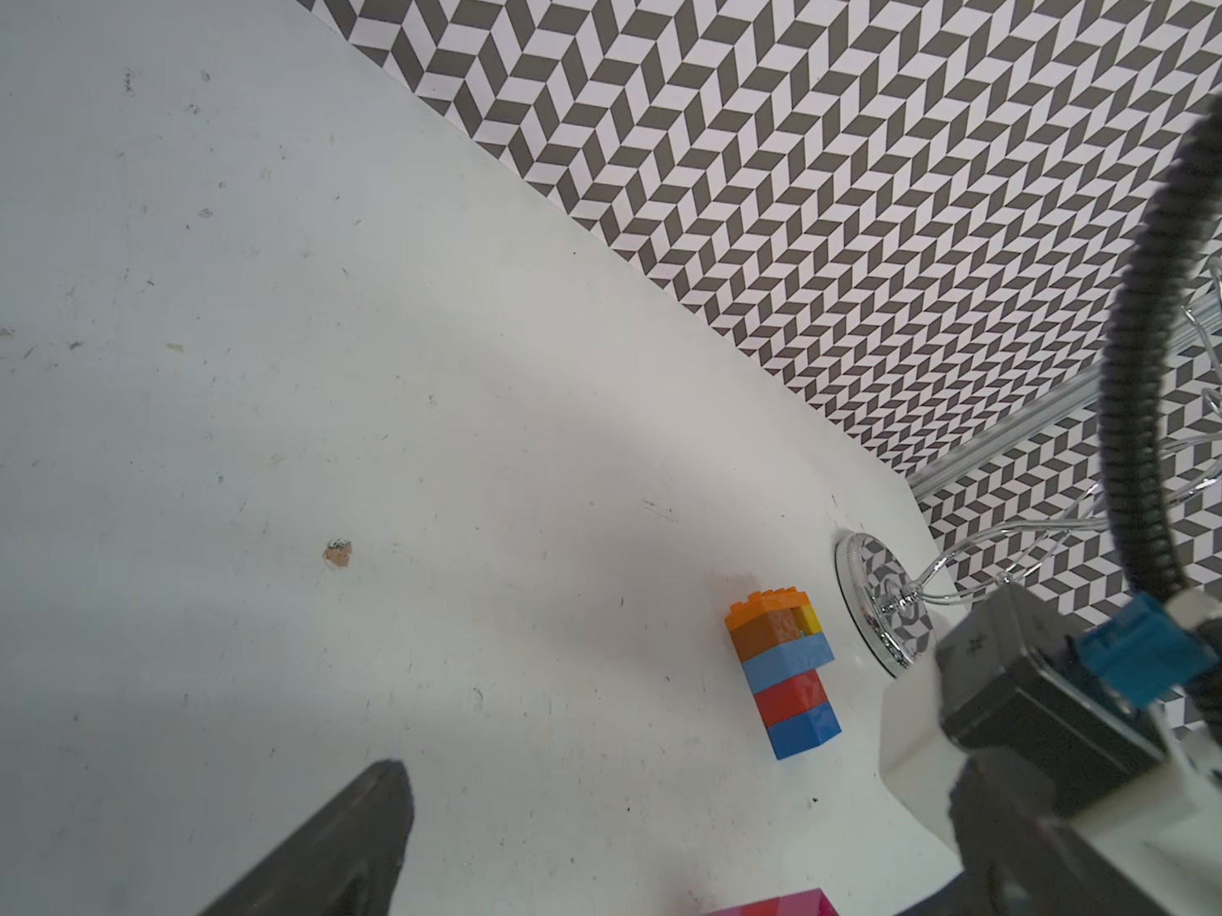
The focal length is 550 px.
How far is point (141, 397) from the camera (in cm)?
19.8
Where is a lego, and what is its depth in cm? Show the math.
Position in the image: (799, 655)
Edge pixels: (747, 677), (827, 644)
Apparent span = √((827 − 747)² + (677 − 644)²) = 87 px
True span ≈ 6.1 cm
Depth = focal length × true span ÷ apparent span = 550 × 6.1 ÷ 87 = 38.6 cm
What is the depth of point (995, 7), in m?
0.47
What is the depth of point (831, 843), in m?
0.34
